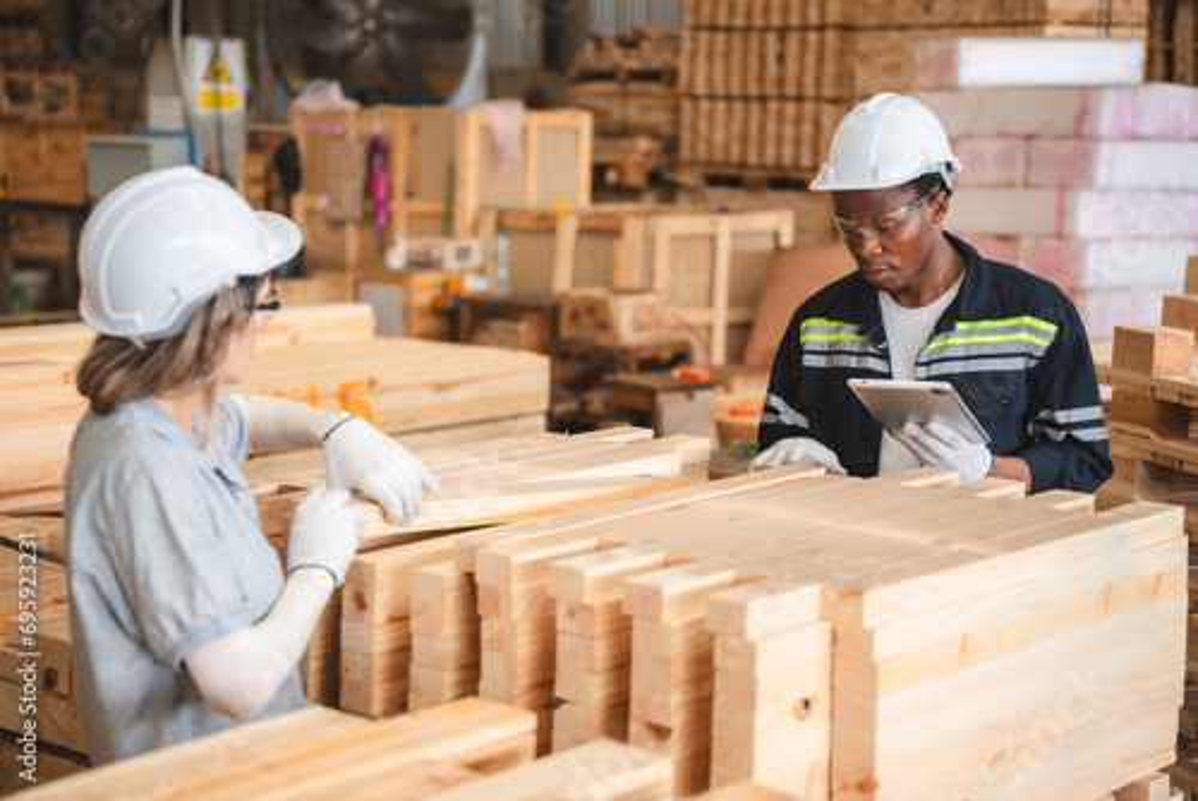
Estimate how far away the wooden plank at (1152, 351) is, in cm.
435.9
